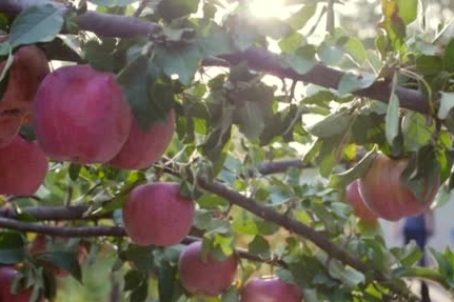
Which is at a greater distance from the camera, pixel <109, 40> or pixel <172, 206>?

pixel <172, 206>

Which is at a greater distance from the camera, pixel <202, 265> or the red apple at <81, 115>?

pixel <202, 265>

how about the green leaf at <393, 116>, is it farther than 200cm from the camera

No.

